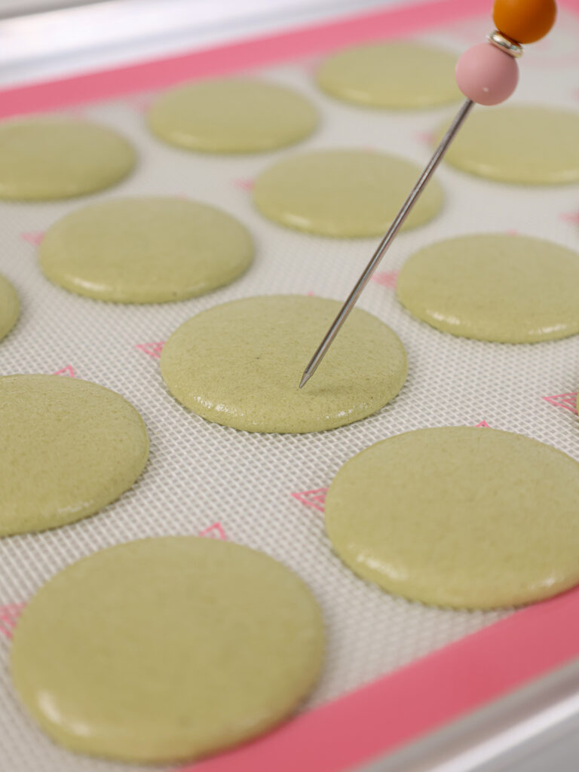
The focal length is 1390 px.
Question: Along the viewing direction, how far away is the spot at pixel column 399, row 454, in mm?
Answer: 328 millimetres

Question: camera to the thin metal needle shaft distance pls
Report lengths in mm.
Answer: 318 millimetres

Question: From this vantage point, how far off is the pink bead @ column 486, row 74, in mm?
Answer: 283 millimetres

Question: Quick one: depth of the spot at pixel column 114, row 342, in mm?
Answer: 381 millimetres

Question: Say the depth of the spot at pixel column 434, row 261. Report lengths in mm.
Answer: 406 millimetres

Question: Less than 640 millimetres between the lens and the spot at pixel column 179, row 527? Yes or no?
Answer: yes

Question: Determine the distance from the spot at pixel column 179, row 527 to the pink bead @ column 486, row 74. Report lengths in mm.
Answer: 121 millimetres

